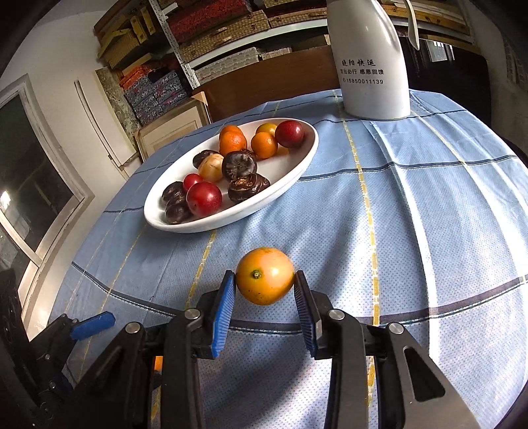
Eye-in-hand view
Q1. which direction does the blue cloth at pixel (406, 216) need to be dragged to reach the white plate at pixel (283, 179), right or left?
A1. Left.

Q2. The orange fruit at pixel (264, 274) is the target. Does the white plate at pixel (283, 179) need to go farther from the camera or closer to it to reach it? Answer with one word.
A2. Closer.

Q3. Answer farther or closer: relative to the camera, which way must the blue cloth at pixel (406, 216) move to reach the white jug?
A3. Farther.

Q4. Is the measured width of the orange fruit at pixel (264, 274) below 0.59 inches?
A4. No.

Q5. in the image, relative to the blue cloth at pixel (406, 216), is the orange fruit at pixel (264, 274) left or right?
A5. Left.

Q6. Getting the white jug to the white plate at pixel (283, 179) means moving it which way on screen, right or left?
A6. Left.

